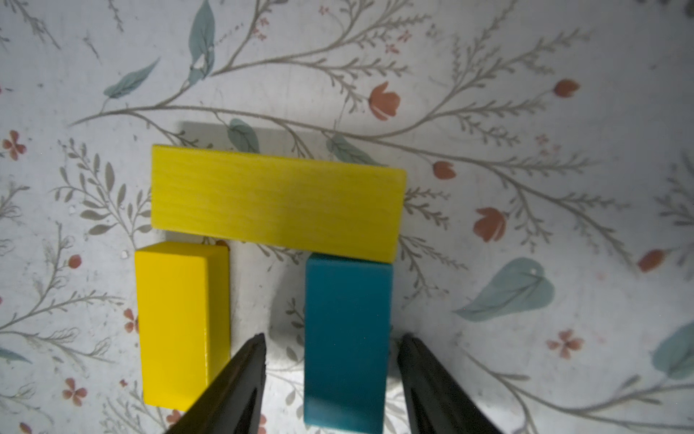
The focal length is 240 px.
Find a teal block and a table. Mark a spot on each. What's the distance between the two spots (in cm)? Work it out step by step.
Teal block: pixel (347, 338), depth ≈ 8.4 cm
Table: pixel (526, 112), depth ≈ 8.2 cm
Gap across the image ≈ 9.4 cm
Depth gap = 8.4 − 8.2 = 0.2 cm
Total distance = √(gap across the image² + depth gap²) = √(9.4² + 0.2²) = 9.4 cm
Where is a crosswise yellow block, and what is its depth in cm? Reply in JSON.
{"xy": [278, 198], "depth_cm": 8.2}
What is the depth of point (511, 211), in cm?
8.6
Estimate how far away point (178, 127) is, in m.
0.10
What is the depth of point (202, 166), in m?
0.08
